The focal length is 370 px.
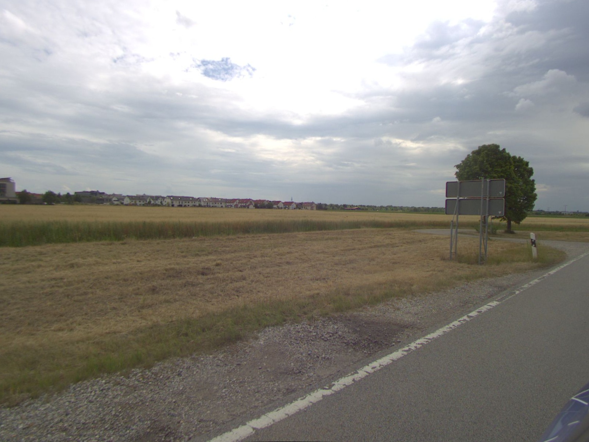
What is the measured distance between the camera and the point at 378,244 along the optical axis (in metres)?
18.5

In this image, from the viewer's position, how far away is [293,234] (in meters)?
23.8

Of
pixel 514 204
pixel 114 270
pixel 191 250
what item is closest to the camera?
pixel 114 270

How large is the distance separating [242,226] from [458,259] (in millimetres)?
14437

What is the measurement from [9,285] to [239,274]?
4730 mm

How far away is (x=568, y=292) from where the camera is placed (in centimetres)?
737

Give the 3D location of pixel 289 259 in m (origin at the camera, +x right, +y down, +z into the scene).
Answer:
(-0.18, 1.24, 12.16)

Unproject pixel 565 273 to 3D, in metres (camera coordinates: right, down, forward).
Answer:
(7.16, 1.34, 9.78)

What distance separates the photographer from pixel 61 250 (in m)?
12.4

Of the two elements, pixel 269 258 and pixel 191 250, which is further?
pixel 191 250

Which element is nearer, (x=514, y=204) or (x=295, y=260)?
(x=295, y=260)

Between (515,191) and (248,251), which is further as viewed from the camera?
(515,191)

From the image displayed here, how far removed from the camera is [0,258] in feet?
34.3

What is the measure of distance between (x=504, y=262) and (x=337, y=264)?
5.64 m

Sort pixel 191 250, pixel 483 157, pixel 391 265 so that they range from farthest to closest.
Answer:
pixel 483 157 → pixel 191 250 → pixel 391 265

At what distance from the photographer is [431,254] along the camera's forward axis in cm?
1465

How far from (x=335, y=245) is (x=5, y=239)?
43.9ft

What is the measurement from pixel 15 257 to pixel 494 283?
509 inches

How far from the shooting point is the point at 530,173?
132ft

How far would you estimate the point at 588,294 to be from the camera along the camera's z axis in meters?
7.20

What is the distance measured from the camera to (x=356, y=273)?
10008 mm

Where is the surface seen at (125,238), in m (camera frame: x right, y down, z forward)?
(-7.76, 0.78, 16.66)

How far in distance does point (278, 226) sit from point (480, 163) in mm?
20297
